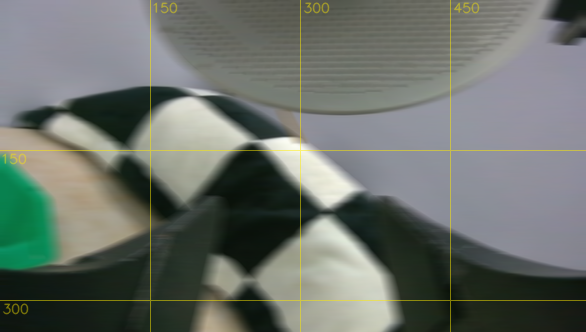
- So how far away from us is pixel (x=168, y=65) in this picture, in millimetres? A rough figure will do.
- 647 millimeters
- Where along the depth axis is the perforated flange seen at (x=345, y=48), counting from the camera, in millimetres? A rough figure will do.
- 125 millimeters
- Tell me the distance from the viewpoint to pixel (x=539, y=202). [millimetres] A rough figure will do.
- 525 millimeters
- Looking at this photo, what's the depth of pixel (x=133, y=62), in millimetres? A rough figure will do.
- 584 millimeters
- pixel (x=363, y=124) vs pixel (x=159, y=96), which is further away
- pixel (x=363, y=124)
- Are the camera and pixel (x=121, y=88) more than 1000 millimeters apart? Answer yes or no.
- no
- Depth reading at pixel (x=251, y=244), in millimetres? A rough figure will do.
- 387 millimeters
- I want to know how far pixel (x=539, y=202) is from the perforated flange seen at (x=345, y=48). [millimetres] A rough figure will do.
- 584 millimeters
